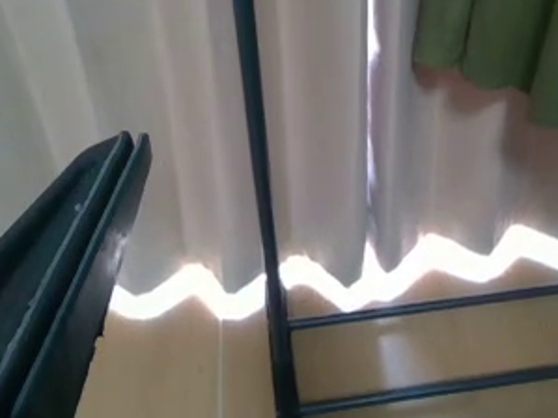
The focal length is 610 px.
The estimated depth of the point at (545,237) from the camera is 114.8 centimetres.
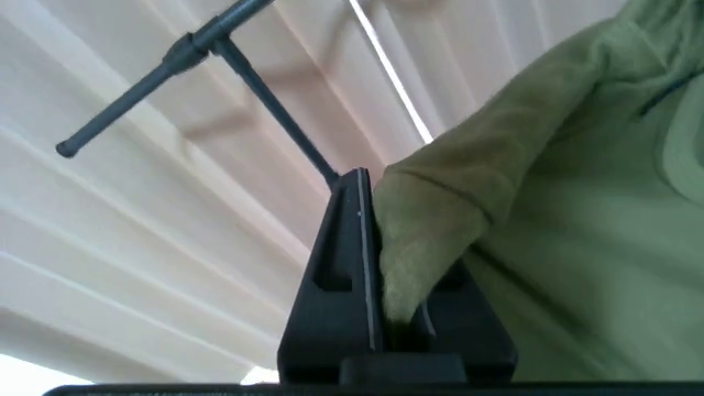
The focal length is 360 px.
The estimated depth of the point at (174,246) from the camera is 89.7 centimetres.
